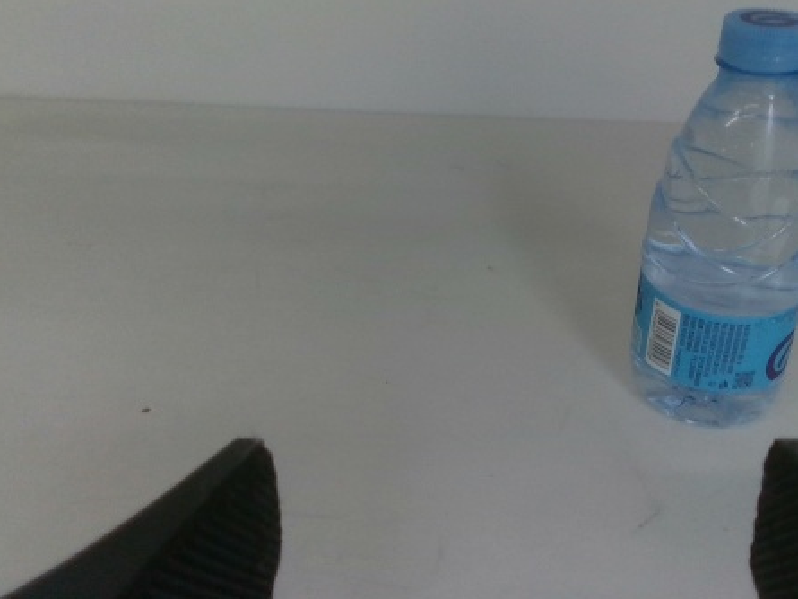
1. How far to the side of the end effector does the bottle lie? Answer in inches. Leave out the unit. Count left as positive.
-3.4
2. After a 13 inches push forward along its pointing axis, is the end effector still shy of the bottle?
no
